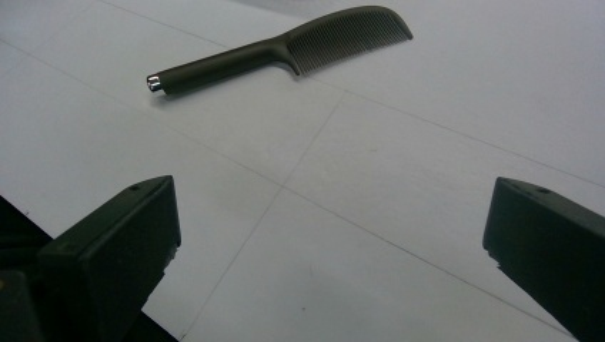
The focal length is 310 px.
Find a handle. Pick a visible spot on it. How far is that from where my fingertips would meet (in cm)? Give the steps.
Where the fingertips would meet: at (326, 188), depth ≈ 11.2 cm
Handle: at (196, 74), depth ≈ 24.7 cm
Forward = object depth − fingertip depth = 24.7 − 11.2 = 13.5 cm
Right of the fingertips ≈ -9.3 cm
Down from the fingertips ≈ -8.3 cm
Straight-line distance = √(forward² + right² + down²) = √(13.5² + (-9.3)² + (-8.3)²) = 18.4 cm
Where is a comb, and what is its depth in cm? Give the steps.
Location: (361, 29)
Edge pixels: (165, 93), (398, 17)
Apparent span = √((398 − 165)² + (93 − 17)²) = 245 px
True span ≈ 20.6 cm
Distance = focal length × true span ÷ apparent span = 310 × 20.6 ÷ 245 = 26.1 cm
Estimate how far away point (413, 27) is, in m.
0.265
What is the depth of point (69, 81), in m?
0.282
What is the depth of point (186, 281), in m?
0.190
